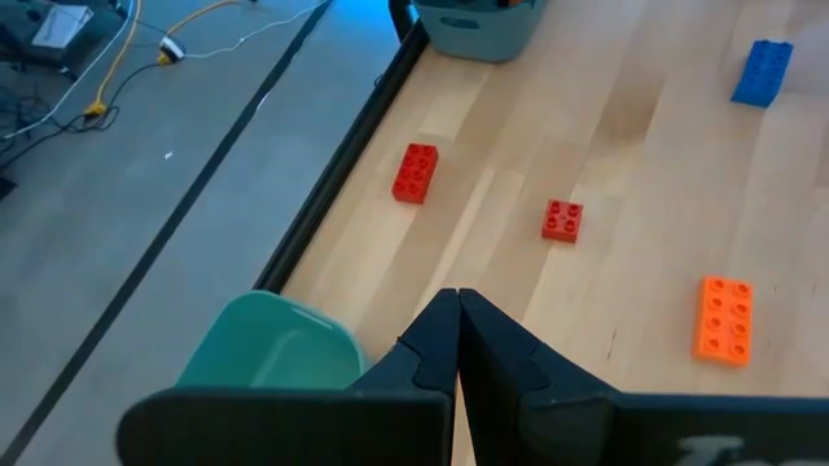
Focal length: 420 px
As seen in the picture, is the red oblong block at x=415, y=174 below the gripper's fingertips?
no

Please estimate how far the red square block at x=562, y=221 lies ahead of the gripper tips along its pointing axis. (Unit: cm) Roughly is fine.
27 cm

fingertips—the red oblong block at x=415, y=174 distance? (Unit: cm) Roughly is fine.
35 cm

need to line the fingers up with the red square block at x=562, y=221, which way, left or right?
right

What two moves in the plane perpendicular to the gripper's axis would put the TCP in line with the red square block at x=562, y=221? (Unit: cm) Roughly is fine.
right 12 cm, then down 6 cm

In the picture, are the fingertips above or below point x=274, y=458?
above

